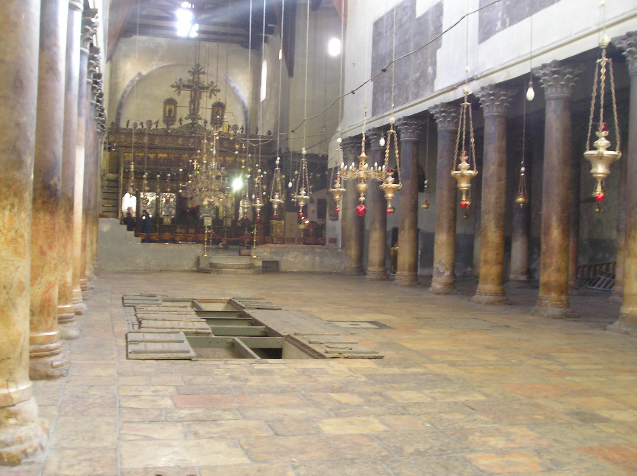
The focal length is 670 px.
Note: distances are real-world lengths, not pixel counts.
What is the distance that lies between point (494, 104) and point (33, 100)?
1082 centimetres

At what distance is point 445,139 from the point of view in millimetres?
15084

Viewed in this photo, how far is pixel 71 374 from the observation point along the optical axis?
5295 millimetres

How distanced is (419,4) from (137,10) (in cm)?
1850

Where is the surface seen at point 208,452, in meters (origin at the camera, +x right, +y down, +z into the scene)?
(-0.60, 1.17, 3.60)

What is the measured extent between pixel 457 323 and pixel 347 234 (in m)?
11.0

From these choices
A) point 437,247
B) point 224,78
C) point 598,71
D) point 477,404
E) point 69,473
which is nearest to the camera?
point 69,473

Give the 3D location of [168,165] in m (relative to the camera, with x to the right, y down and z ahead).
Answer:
(-6.01, -2.92, 26.71)

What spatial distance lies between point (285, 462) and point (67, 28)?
4816 millimetres

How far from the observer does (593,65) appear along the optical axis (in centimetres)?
1323

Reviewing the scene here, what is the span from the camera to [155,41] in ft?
108

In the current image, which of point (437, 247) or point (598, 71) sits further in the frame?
point (437, 247)

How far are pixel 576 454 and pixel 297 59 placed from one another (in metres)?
22.7

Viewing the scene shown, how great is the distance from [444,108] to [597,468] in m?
11.9

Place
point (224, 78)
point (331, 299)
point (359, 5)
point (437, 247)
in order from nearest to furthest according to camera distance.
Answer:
1. point (331, 299)
2. point (437, 247)
3. point (359, 5)
4. point (224, 78)

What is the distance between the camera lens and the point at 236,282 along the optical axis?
15.9 metres

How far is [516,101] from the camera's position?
16782 millimetres

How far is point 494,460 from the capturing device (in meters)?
3.67

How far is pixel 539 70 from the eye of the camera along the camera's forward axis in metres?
11.5

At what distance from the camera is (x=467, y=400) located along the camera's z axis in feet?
16.5

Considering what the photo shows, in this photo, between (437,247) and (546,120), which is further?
(437,247)

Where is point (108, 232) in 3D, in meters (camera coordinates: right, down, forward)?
(-5.96, -0.15, 18.81)

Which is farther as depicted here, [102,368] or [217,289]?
[217,289]
